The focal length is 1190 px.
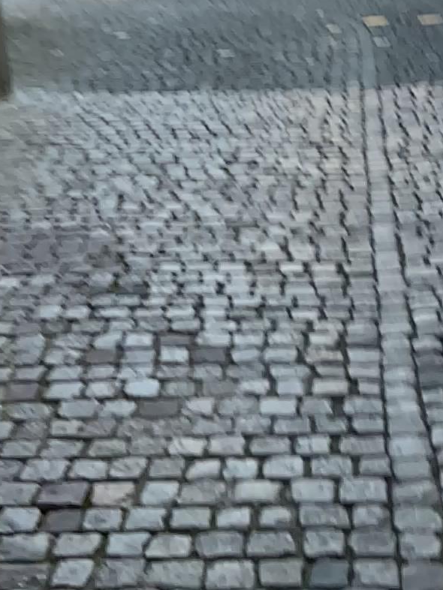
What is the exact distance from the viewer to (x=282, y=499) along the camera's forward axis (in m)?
2.47

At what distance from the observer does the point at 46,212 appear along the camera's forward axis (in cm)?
439

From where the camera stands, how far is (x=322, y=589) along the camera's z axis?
2186mm

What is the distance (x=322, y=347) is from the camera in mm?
3143

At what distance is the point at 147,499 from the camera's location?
2.51 metres

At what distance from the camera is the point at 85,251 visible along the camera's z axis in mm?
3965

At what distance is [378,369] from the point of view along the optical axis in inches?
118
